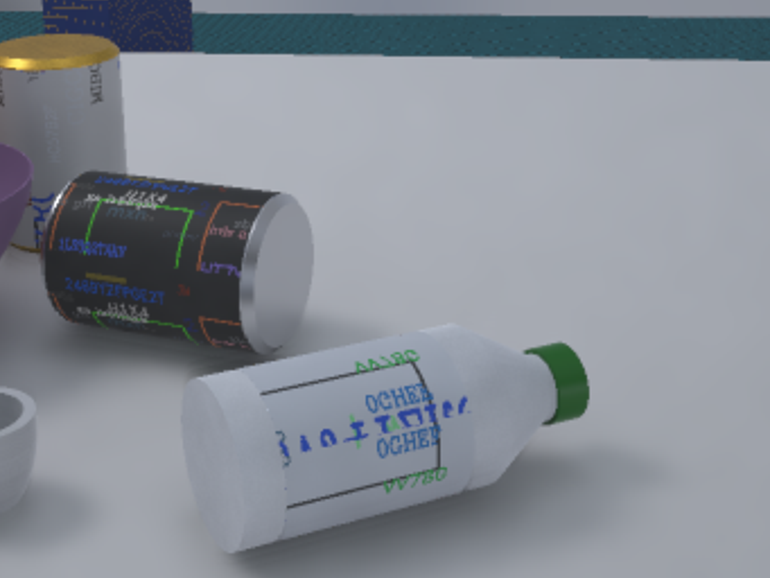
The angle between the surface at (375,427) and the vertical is 29°.
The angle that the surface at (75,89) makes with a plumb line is 0°.
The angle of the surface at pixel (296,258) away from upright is 0°.
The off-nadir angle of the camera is 68°.
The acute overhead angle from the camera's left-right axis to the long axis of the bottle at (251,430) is 28°.
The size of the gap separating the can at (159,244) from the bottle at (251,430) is 8.4 cm.
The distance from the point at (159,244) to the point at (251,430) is 17.3 cm.
